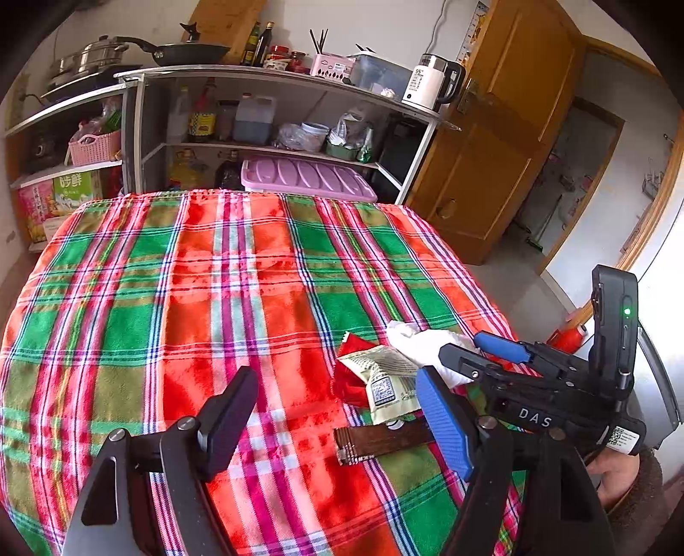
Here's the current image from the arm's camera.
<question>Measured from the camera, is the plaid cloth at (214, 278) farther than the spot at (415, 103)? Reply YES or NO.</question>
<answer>NO</answer>
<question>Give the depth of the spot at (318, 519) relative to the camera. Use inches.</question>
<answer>4.4</answer>
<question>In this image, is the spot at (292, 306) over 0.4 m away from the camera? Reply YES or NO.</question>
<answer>NO</answer>
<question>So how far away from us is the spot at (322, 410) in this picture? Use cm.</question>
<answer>16.7</answer>
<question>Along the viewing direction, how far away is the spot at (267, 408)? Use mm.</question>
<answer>154</answer>
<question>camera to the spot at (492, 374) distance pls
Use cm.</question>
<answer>14.6</answer>
